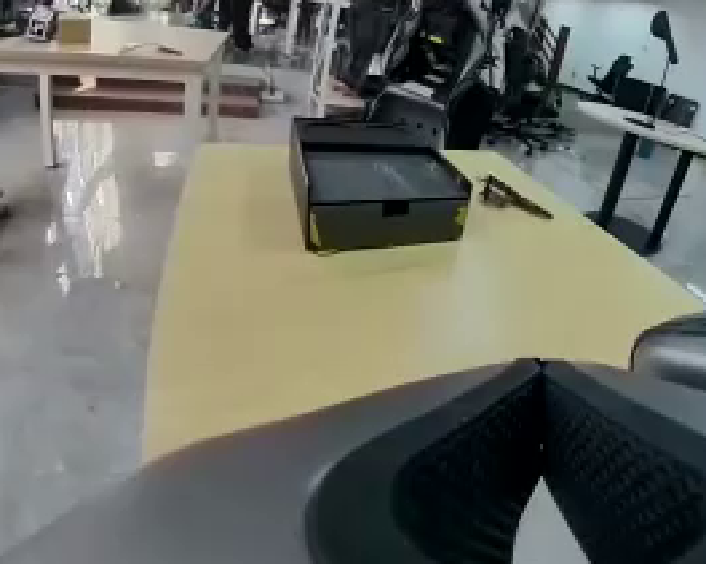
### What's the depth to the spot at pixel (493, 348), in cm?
Maybe 182.4 centimeters.

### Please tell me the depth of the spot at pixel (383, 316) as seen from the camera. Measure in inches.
The depth is 79.1 inches.

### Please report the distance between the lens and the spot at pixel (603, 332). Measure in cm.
Depth: 186.0 centimeters.

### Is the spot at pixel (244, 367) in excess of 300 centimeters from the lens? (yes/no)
No

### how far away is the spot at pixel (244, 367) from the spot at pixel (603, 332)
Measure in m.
Around 1.670 meters, point to point.

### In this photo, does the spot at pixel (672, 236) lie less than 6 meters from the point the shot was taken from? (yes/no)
No

